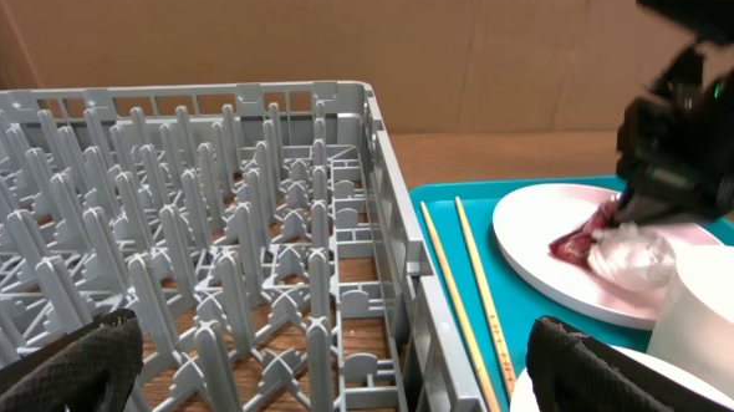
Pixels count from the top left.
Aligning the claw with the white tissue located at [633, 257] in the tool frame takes 23.3 centimetres to the right and 11.4 centimetres down.
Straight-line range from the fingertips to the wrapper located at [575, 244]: 33.3 centimetres.
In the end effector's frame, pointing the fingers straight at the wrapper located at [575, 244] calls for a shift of 21.0 centimetres to the right and 12.7 centimetres down.
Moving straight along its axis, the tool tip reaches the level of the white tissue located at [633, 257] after 18.9 centimetres.
